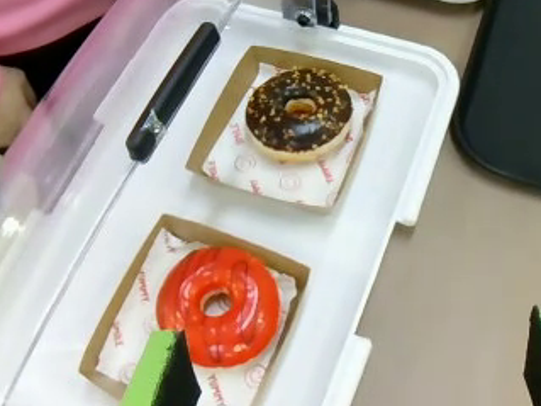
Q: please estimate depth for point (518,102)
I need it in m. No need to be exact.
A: 0.54 metres or so.
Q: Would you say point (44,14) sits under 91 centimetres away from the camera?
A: yep
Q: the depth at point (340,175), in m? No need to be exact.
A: 0.52 metres.
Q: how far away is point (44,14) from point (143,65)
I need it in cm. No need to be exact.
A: ~33 centimetres
